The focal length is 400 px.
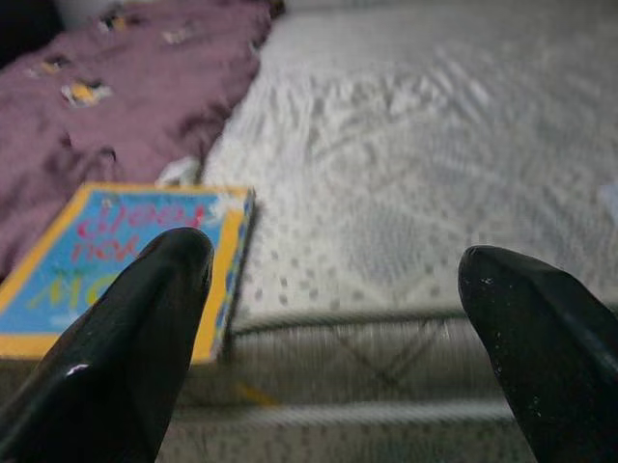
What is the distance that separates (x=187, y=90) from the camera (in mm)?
616

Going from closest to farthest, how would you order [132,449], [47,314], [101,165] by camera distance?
[132,449] < [47,314] < [101,165]

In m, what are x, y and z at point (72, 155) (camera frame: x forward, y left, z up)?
(0.387, 0.235, 0.077)

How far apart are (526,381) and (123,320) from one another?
0.072 m

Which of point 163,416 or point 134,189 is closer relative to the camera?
point 163,416

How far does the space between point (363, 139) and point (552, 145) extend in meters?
0.204

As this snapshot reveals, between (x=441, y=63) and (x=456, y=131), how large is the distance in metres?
0.298

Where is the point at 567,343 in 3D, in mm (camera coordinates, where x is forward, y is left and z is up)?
(61, -40, -17)

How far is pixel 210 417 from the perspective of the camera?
0.905 ft

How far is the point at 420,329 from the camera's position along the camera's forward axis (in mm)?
254

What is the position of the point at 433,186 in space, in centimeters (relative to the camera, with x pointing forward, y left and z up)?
(37.1, -11.6, 4.4)

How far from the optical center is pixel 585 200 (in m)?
0.333

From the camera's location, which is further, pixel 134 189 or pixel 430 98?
pixel 430 98

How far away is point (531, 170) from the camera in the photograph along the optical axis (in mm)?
379

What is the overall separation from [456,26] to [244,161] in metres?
0.751

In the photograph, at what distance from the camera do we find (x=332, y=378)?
261mm

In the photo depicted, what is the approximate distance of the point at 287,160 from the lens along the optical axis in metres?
0.444

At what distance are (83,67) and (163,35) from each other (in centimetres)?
24.5

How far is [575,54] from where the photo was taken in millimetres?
674

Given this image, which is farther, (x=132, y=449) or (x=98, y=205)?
(x=98, y=205)

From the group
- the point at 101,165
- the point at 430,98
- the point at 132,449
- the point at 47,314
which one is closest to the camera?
the point at 132,449

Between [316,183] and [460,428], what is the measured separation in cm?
24.4

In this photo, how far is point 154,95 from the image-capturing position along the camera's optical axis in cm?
61.8
